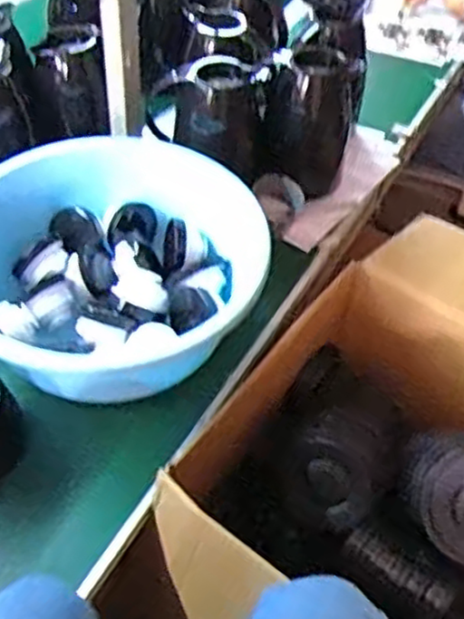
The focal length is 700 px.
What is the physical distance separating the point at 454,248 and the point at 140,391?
1.719 feet

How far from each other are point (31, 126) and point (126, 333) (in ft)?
1.263

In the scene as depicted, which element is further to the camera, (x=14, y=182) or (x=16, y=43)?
(x=16, y=43)

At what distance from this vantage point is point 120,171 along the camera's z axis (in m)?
1.035

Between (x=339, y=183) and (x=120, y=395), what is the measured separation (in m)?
0.488

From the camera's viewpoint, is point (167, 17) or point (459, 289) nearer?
point (459, 289)

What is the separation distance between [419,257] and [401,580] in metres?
0.427

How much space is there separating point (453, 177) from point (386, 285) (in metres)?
0.699

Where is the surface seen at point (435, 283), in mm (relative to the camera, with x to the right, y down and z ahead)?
(271, -36, 968)

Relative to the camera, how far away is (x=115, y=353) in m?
0.804

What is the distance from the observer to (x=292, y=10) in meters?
1.486

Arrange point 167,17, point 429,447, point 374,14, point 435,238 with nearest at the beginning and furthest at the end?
point 429,447 < point 435,238 < point 167,17 < point 374,14

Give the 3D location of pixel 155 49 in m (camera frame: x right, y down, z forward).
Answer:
(-0.132, -0.447, 1.193)

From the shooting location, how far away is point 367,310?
0.973 m

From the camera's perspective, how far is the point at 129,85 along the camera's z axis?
973mm

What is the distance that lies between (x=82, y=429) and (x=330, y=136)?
1.737 ft

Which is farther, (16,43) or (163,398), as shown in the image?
(16,43)

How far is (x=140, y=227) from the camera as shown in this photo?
933 millimetres

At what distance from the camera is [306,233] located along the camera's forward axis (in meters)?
1.013

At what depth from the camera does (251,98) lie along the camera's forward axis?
93.2 cm

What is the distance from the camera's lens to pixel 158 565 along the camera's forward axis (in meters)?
0.701

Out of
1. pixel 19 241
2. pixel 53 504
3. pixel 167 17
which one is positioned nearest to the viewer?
pixel 53 504

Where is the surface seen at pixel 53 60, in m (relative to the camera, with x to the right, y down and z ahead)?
(-0.255, -0.356, 0.980)
